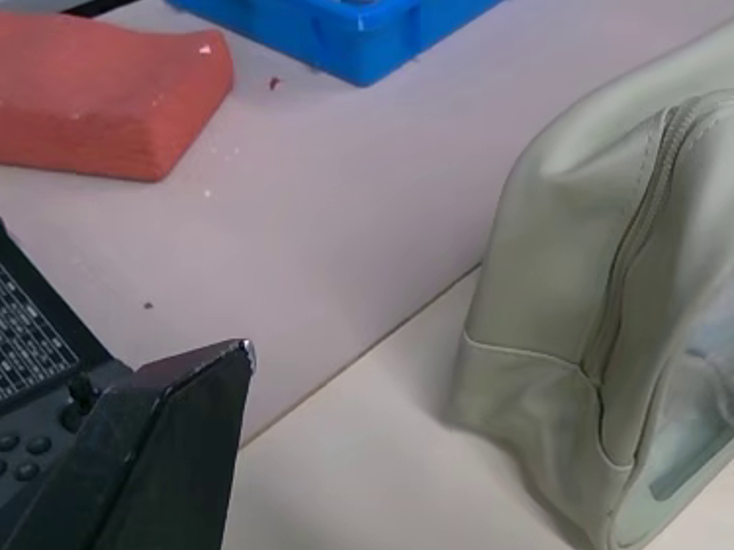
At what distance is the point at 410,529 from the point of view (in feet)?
0.97

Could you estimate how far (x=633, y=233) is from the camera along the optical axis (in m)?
0.22

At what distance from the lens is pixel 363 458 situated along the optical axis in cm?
32.1

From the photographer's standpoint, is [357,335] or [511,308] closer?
[511,308]

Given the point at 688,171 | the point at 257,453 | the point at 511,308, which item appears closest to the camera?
the point at 688,171

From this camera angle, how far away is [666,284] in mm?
204

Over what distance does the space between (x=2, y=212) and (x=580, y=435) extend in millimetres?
358

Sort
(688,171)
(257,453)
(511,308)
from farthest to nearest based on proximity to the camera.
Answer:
(257,453) > (511,308) > (688,171)

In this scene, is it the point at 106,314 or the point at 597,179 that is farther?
the point at 106,314

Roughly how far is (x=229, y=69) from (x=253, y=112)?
35 millimetres

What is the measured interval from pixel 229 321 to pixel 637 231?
0.745 feet

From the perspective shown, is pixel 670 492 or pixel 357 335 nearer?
pixel 670 492

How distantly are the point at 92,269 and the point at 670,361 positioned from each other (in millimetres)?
313

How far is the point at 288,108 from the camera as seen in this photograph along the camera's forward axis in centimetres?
52.1

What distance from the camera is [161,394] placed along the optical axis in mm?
77

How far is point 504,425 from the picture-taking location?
0.992 ft

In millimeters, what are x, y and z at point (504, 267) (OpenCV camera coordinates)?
(44, -2, 248)

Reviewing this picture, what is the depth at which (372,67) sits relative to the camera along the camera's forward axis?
523 millimetres

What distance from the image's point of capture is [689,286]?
0.20 meters

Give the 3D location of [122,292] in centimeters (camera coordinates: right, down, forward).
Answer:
(-12.4, 1.0, 40.9)

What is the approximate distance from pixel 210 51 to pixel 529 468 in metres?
0.34

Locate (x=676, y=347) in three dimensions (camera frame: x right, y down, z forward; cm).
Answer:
(8.7, 2.0, 20.9)

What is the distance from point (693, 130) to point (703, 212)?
2.3 cm
